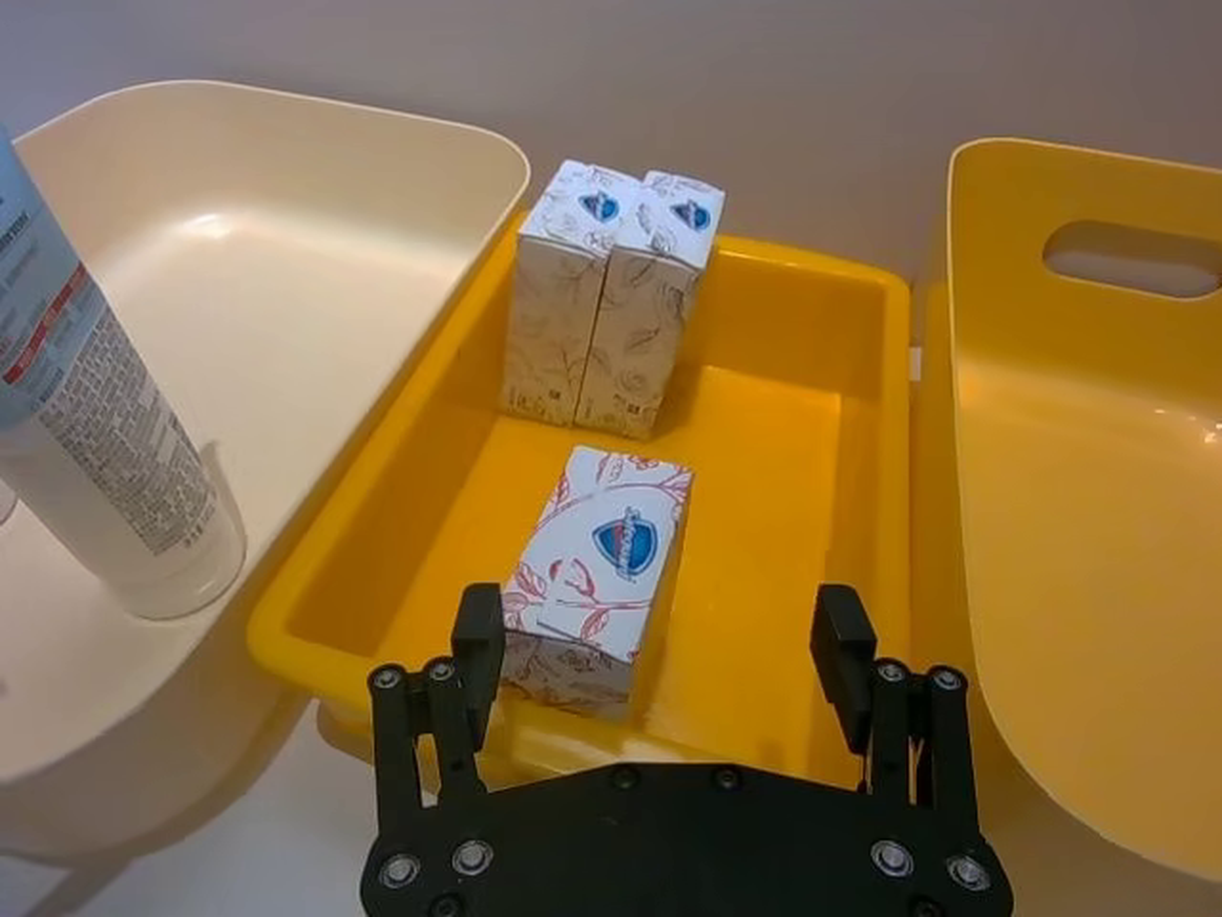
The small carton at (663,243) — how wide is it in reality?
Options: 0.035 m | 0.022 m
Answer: 0.035 m
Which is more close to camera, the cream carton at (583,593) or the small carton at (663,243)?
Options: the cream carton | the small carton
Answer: the cream carton
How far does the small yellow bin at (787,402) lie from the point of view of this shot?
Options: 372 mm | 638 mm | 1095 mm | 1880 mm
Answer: 372 mm
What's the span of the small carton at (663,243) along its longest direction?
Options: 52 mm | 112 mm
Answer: 112 mm
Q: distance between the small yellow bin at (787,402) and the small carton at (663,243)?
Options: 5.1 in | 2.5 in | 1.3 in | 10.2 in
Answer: 5.1 in
